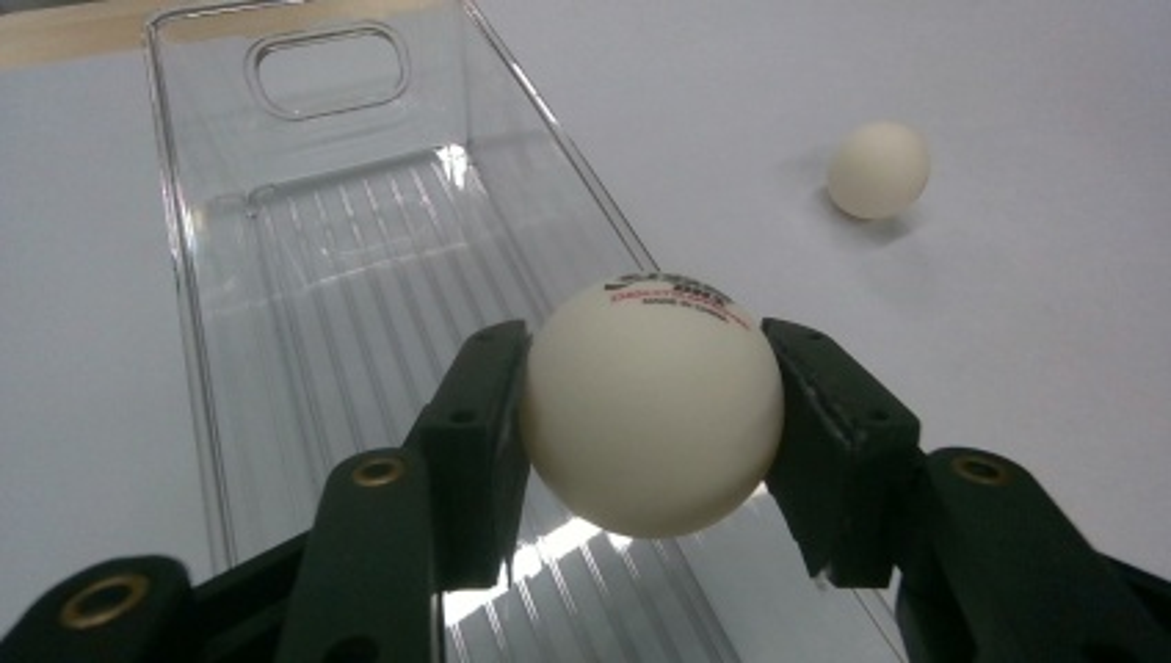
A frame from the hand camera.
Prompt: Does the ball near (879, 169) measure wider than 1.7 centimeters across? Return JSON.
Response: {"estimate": true}

